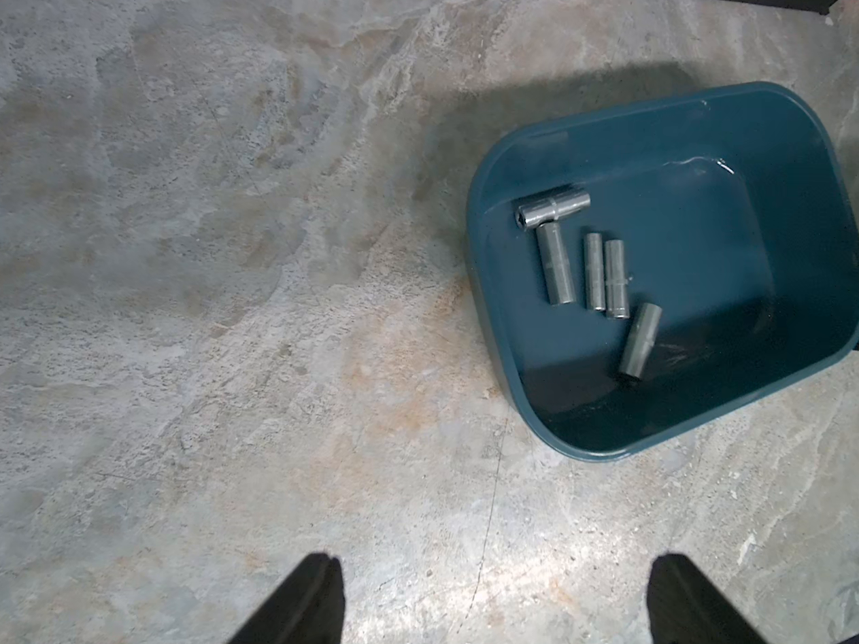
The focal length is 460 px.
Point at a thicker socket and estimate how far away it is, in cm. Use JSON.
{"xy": [615, 252], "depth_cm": 29.7}
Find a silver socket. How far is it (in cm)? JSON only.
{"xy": [556, 264], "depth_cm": 28.5}
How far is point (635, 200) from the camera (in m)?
0.32
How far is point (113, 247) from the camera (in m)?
0.23
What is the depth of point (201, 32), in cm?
25.3
